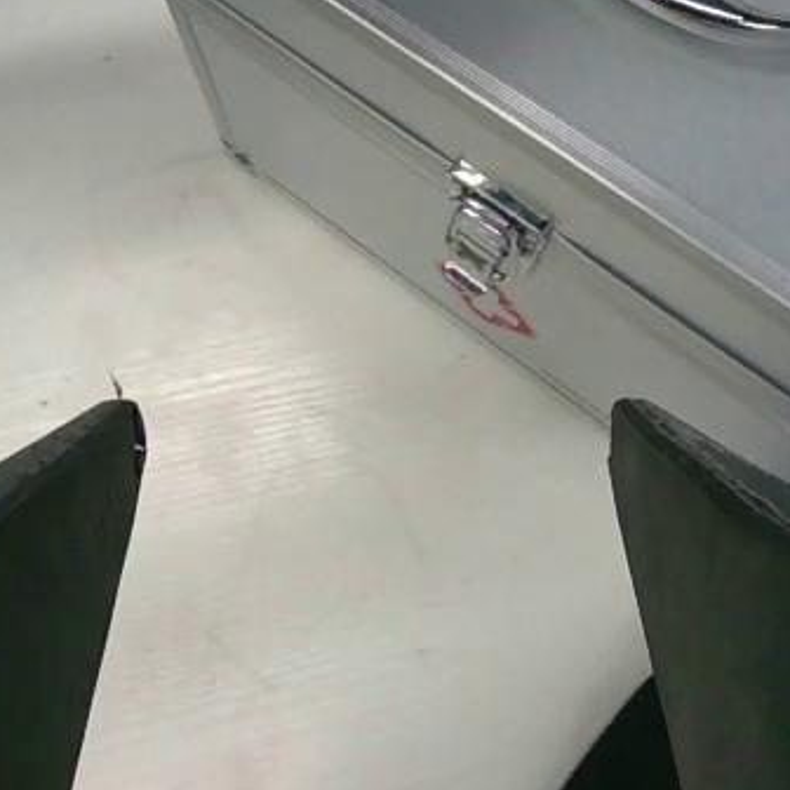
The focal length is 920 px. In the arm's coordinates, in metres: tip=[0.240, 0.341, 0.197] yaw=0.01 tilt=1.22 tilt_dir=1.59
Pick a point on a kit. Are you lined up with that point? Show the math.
Kit: pixel (706, 64)
Where the gripper would land, going straight down: (390, 533)
Gap right in the image ≈ 0.072 m
Gap up in the image ≈ 0.083 m
Image right, in the arm's axes = (cos(yaw), sin(yaw)) = (cos(0.01), sin(0.01)) = (1.000, 0.010)
Image up, in the arm's axes = (-sin(yaw), cos(yaw)) = (-0.010, 1.000)
Move = gap right * image right + gap up * image up = 0.072 * (1.000, 0.010) + 0.083 * (-0.010, 1.000) = (0.071, 0.084) m
Target = tip + move = (0.240, 0.341) + (0.071, 0.084) = (0.311, 0.425) m
Length of the move = sqrt(0.071^2 + 0.084^2) = 0.110 m
Lined up (within 0.02 m)? 0.110 >= 0.02, so no
